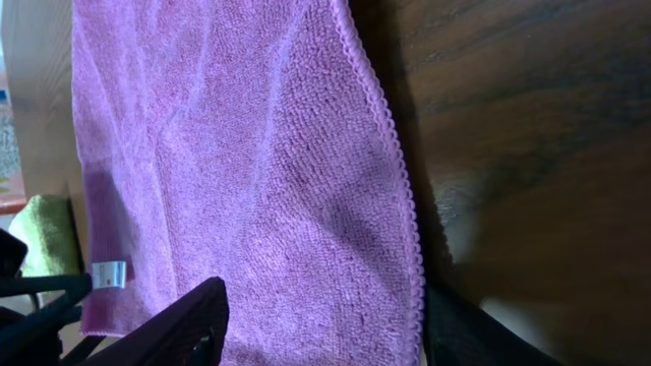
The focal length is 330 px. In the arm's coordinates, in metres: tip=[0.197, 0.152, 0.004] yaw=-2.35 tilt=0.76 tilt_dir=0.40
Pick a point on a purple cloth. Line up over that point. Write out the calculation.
Purple cloth: pixel (247, 183)
Spot straight below the gripper: (354, 283)
Gap right in the image ≈ -0.058 m
Gap up in the image ≈ 0.026 m
Image right, in the arm's axes = (cos(yaw), sin(yaw)) = (cos(-2.35), sin(-2.35)) = (-0.703, -0.711)
Image up, in the arm's axes = (-sin(yaw), cos(yaw)) = (0.711, -0.703)
Move = gap right × image right + gap up × image up = -0.058 × (-0.703, -0.711) + 0.026 × (0.711, -0.703) = (0.059, 0.023) m
Target = tip + move = (0.197, 0.152) + (0.059, 0.023) = (0.256, 0.175) m
Length of the move = √(0.059² + 0.023²) = 0.063 m
Lined up before moving (within 0.02 m)? 0.063 ≥ 0.02, so no
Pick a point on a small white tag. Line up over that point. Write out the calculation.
Small white tag: pixel (109, 270)
Spot straight below the gripper: (354, 283)
Gap right in the image ≈ -0.243 m
Gap up in the image ≈ -0.068 m (measured parallel to the ground, though from here the point appears above the landing spot)
Image right, in the arm's axes = (cos(yaw), sin(yaw)) = (cos(-2.35), sin(-2.35)) = (-0.703, -0.711)
Image up, in the arm's axes = (-sin(yaw), cos(yaw)) = (0.711, -0.703)
Move = gap right × image right + gap up × image up = -0.243 × (-0.703, -0.711) + (-0.068) × (0.711, -0.703) = (0.122, 0.221) m
Target = tip + move = (0.197, 0.152) + (0.122, 0.221) = (0.319, 0.373) m
Length of the move = √(0.122² + 0.221²) = 0.252 m
Lined up before moving (within 0.02 m)? 0.252 ≥ 0.02, so no
